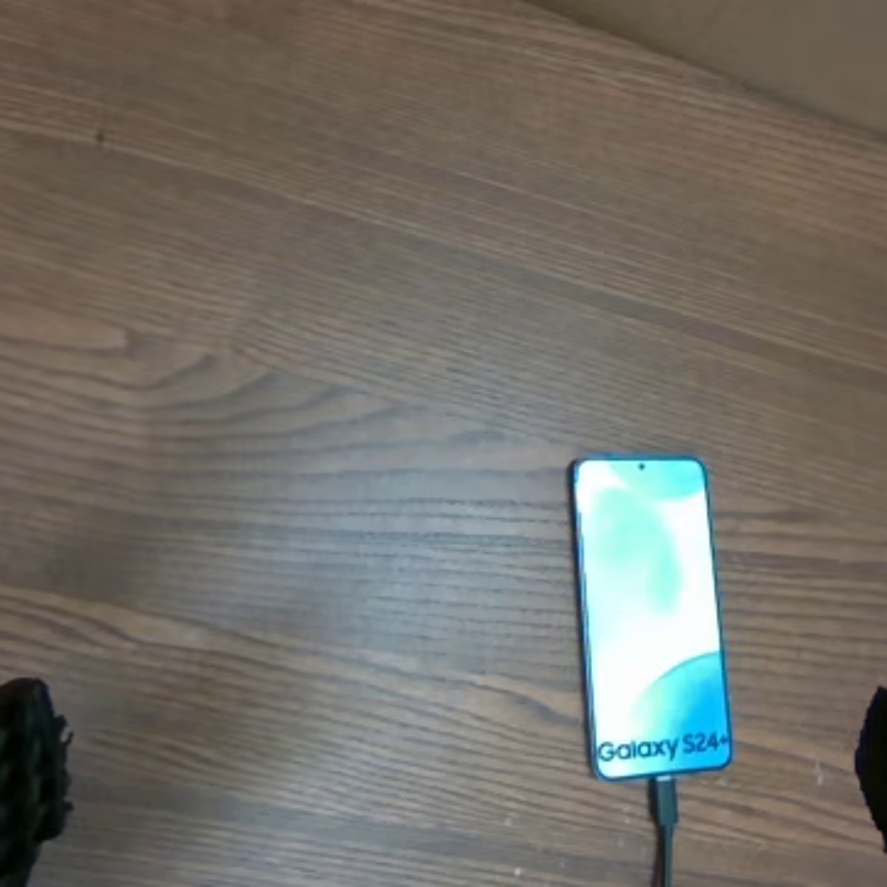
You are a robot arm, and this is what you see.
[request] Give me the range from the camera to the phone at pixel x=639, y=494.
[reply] 41.3 cm.
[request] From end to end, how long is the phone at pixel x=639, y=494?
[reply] 15.8 cm.
